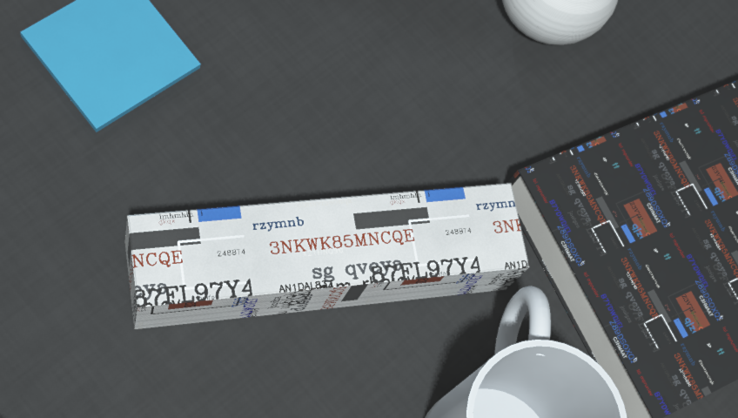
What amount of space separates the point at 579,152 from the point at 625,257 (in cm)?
6.1

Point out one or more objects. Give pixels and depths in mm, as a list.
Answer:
- mug [533,374]: 602 mm
- tile [110,55]: 658 mm

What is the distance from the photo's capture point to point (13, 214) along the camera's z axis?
2.040 ft

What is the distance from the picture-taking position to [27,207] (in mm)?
625

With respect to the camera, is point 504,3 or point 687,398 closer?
point 687,398

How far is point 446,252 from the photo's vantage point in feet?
2.034

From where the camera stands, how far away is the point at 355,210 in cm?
61.8

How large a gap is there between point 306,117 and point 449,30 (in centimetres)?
10.3

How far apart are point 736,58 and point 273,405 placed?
0.353 m

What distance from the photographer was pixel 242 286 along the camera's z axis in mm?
592

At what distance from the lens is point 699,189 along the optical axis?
2.216 feet

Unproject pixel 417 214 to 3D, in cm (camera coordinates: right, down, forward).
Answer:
(2.4, 0.3, 62.4)

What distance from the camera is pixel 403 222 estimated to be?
62.1 centimetres

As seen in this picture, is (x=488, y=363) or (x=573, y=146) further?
(x=573, y=146)

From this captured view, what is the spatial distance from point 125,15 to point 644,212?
0.296 m

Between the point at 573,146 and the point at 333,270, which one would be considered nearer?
the point at 333,270

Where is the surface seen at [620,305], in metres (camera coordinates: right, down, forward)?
(0.129, 0.049, 0.641)

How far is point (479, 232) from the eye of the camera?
2.060 feet
